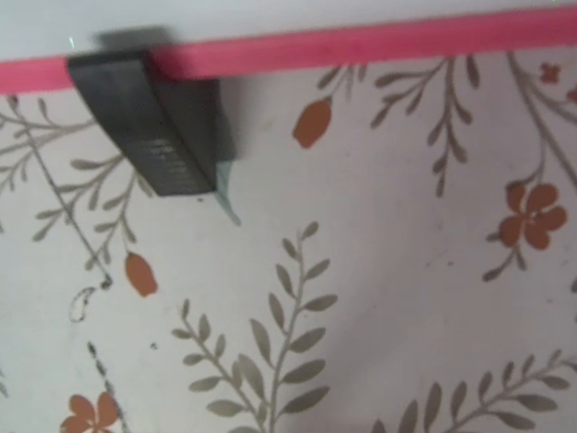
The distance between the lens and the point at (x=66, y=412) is 4.7 in.
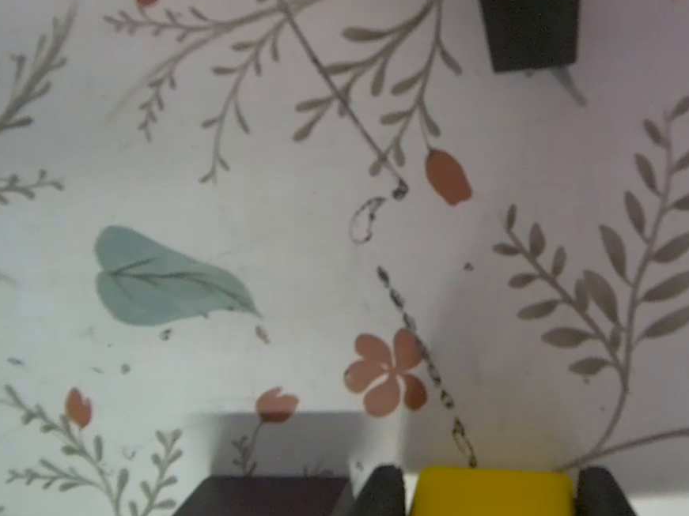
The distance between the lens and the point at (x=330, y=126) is 3.8 in.
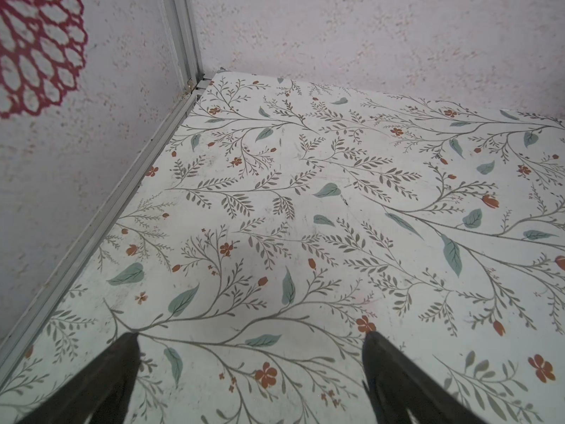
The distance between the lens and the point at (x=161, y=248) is 8.8 in.
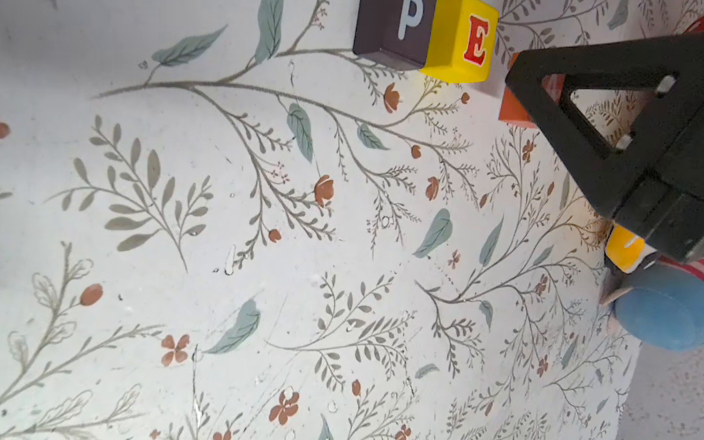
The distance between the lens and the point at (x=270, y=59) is 6.8 in.
